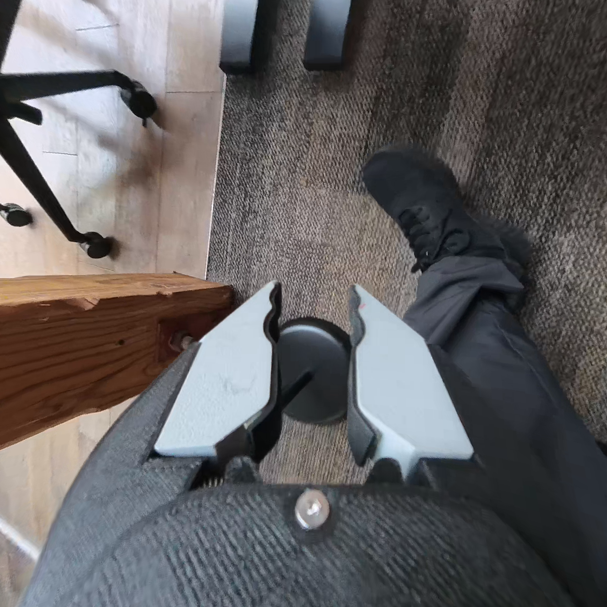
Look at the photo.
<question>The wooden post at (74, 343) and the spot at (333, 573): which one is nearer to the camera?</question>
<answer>the spot at (333, 573)</answer>
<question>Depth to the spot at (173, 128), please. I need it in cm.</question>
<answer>70.2cm</answer>
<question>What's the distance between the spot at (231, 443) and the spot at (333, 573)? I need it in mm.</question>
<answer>33mm</answer>
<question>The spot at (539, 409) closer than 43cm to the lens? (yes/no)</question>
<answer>yes</answer>
